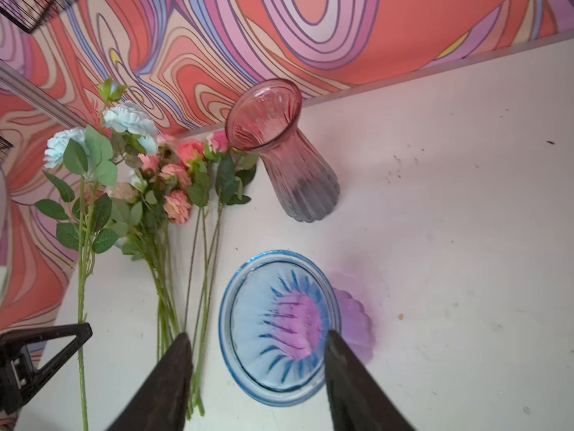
The purple vase at (253, 133): still ahead of the fingertips after they advance 20 in in the direction they face? True or false?
Answer: False
Where do I need to move, side to side and up and down, to be pointing at the purple vase at (253, 133)?
Answer: Right 0.2 in, then up 0.2 in
